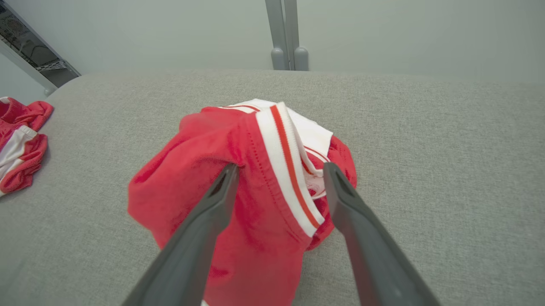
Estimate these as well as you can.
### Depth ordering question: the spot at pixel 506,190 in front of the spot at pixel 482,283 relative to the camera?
no

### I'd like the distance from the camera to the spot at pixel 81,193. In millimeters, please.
266

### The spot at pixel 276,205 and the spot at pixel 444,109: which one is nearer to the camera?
spot at pixel 276,205

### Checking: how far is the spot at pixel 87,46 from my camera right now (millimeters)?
790

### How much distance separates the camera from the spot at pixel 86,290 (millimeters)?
204

